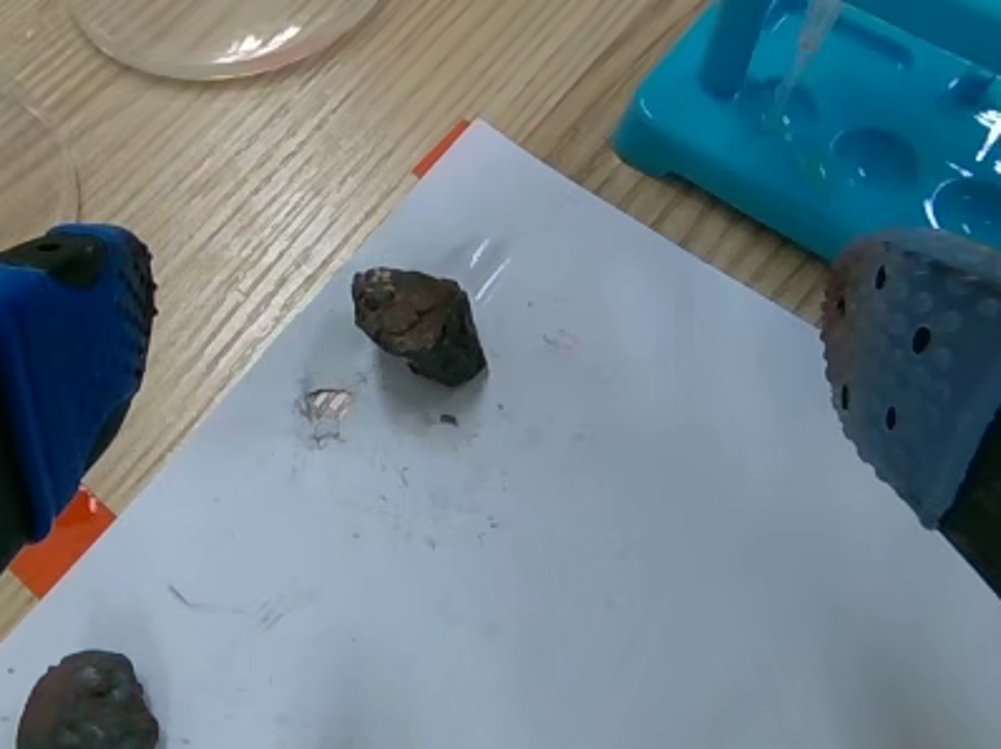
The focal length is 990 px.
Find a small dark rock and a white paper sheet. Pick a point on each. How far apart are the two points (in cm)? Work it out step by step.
Small dark rock: at (418, 322), depth ≈ 18.4 cm
White paper sheet: at (670, 632), depth ≈ 17.2 cm
Difference across the image ≈ 6.9 cm
Depth difference = 18.4 − 17.2 = 1.2 cm
Total distance = √(difference across the image² + depth difference²) = √(6.9² + 1.2²) = 7.0 cm
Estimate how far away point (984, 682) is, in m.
0.165
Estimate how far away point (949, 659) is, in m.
0.167
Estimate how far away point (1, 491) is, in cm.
9.3
